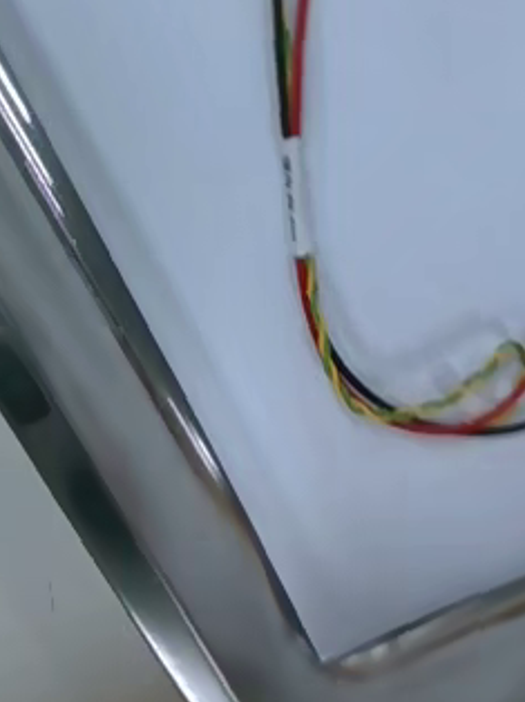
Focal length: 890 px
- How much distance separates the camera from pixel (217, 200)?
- About 18.5 cm from the camera.
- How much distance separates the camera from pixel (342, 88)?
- About 17.7 cm from the camera.
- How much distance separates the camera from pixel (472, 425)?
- About 19.0 cm from the camera.
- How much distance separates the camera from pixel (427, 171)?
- About 17.9 cm from the camera.
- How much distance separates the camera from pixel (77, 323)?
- About 18.0 cm from the camera.
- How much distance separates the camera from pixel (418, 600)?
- About 20.0 cm from the camera.
